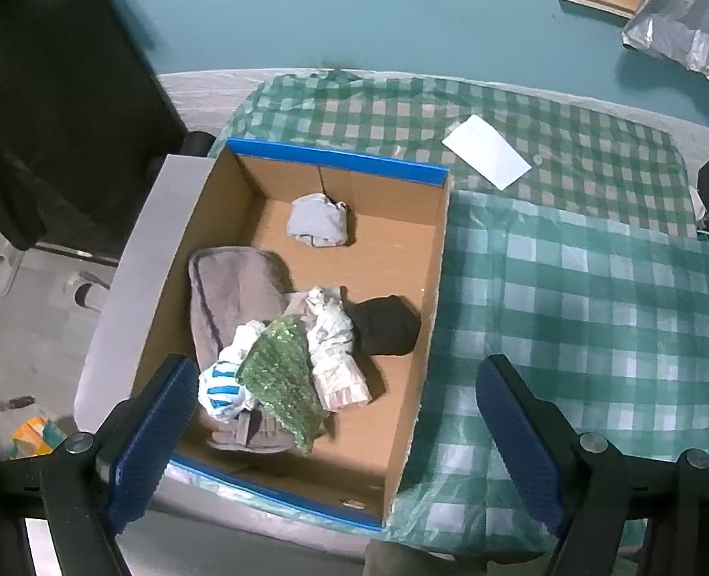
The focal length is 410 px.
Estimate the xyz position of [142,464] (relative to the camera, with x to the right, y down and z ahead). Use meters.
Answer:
(-0.046, 0.040, 0.076)

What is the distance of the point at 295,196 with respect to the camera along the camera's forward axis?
1.500 feet

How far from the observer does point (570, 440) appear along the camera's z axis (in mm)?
77

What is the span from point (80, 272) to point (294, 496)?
1.319 m

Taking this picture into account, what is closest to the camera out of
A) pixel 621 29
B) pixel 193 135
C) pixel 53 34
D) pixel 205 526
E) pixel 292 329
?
pixel 292 329

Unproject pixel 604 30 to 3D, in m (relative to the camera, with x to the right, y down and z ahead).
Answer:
(0.556, -0.535, 0.636)

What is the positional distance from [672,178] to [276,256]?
0.996 m

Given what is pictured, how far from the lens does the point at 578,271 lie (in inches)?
16.82

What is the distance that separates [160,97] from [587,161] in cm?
116.8

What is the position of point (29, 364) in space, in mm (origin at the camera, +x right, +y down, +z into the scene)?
(-1183, 318, 1145)

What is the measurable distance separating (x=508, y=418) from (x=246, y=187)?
41.6 centimetres

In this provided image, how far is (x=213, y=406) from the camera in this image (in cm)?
30.3

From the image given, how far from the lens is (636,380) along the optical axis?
38.1cm

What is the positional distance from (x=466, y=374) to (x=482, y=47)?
2.450 feet

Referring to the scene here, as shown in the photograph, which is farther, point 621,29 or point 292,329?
point 621,29

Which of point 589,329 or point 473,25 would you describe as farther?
point 473,25

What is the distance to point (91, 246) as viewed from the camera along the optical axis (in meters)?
1.027

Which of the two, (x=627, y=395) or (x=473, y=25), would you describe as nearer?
(x=627, y=395)

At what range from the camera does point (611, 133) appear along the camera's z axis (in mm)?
845

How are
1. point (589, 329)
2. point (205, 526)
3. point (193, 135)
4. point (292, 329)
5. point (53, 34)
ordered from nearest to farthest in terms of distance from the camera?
point (292, 329) < point (589, 329) < point (53, 34) < point (205, 526) < point (193, 135)

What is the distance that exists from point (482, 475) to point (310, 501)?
0.177m

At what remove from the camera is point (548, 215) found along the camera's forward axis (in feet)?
1.477

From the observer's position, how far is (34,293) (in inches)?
48.48
